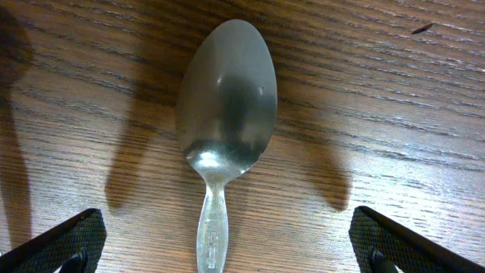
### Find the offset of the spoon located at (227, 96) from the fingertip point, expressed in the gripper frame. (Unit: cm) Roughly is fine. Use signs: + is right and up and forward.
[0, 5, -1]

